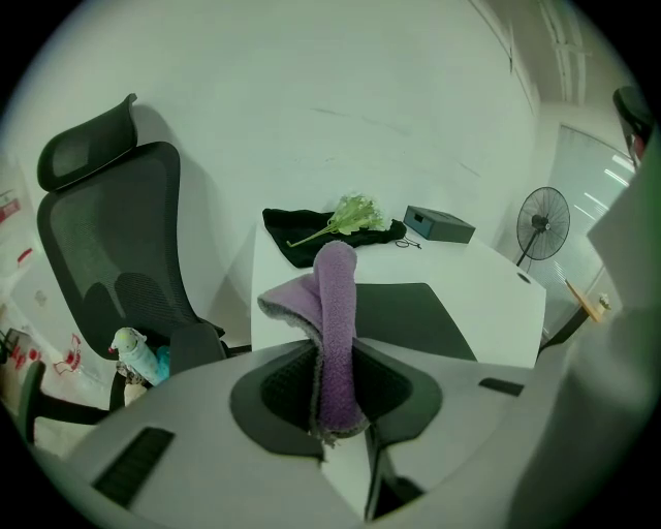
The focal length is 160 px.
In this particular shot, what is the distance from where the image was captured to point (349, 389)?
3.28 inches

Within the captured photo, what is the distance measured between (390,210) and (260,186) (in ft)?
1.523

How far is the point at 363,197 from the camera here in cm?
38.5

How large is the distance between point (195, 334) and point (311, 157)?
0.466 metres

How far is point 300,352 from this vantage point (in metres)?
0.084

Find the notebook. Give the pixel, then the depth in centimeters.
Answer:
[414,316], 18.2 centimeters

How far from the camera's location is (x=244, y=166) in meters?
0.327

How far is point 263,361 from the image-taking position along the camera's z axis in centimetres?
7.2

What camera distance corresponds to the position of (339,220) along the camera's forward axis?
14.30 inches

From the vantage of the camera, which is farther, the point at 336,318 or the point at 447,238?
the point at 447,238

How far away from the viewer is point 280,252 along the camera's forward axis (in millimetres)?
295

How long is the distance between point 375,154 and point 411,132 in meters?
0.178

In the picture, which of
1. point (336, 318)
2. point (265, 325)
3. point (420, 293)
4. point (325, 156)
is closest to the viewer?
point (336, 318)

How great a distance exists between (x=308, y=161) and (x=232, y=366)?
0.459m

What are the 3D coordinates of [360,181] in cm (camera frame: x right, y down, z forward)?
(9.7, -27.0, 46.1)

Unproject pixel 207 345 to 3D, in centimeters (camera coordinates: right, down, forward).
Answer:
(-17.1, 11.2, 16.7)

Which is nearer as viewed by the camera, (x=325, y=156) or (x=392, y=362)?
(x=392, y=362)

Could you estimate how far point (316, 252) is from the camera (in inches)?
11.49

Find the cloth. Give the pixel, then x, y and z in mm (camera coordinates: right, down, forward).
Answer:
[335,310], at (3, 30, 99)
